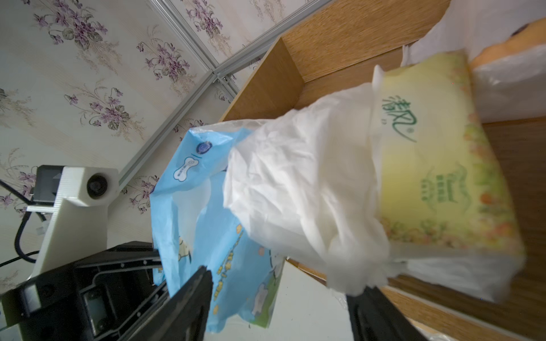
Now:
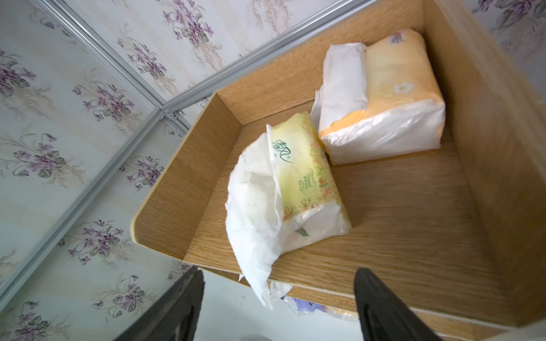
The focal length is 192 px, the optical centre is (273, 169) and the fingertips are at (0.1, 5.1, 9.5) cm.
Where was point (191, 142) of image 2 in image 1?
[250, 92]
